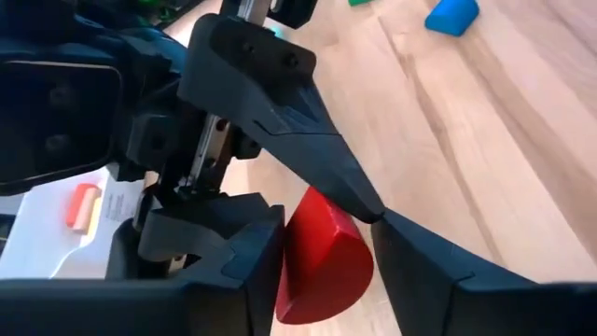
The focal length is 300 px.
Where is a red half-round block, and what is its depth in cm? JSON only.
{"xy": [328, 259], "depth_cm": 8.0}
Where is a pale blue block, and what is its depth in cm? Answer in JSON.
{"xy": [452, 15], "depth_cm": 26.7}
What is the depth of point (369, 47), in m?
0.323
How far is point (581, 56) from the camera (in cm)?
21.9
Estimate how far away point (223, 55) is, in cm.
9.9
